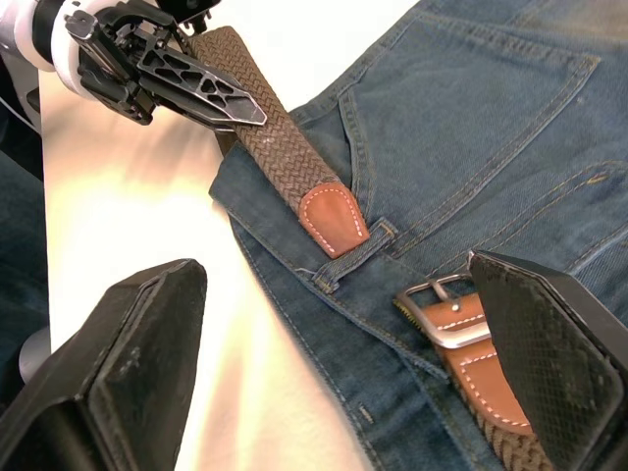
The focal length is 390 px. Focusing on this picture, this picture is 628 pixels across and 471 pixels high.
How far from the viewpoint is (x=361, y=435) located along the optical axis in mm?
169

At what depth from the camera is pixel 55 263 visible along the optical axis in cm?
28.3

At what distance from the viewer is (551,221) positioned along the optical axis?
204 mm

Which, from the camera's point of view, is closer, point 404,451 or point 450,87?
point 404,451

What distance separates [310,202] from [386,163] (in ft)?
0.221

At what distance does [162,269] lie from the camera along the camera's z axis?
0.269ft

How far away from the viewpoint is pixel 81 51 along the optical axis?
217 millimetres

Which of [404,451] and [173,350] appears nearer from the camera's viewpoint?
[173,350]

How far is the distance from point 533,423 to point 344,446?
0.118m

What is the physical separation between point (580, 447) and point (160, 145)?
0.349 metres

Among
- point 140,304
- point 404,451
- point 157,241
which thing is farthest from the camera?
point 157,241

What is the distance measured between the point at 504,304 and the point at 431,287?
4.18 inches

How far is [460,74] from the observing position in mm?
298

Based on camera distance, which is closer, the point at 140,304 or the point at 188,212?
the point at 140,304

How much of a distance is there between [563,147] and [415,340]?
157 millimetres

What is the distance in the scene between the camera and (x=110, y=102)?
231 mm

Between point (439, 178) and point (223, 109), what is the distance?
5.44 inches

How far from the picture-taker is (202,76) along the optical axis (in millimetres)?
222

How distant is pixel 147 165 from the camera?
1.073 feet

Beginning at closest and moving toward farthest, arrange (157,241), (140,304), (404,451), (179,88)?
(140,304) → (404,451) → (179,88) → (157,241)

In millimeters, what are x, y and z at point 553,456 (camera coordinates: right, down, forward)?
(43, 41, 69)

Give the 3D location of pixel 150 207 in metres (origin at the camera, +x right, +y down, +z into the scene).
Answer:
(-0.126, -0.017, 0.295)

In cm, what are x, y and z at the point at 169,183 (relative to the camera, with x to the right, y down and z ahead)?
(-11.6, -3.7, 30.7)
